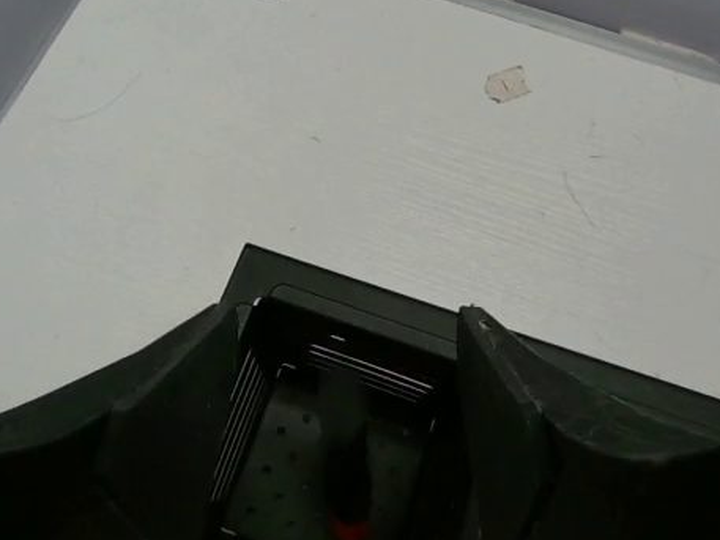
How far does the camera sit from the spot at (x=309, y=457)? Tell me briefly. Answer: Its depth is about 28.4 cm.
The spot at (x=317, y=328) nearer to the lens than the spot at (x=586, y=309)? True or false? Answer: True.
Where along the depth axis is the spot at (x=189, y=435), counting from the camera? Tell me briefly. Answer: 11.1 cm.
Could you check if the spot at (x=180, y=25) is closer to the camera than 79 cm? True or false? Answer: True.
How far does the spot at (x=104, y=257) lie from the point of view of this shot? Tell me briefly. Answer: It's roughly 32.4 cm from the lens.
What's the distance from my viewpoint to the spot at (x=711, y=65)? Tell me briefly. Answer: Somewhere near 39.4 cm.
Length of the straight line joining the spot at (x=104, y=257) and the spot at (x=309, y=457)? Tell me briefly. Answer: Somewhere around 14.9 cm.
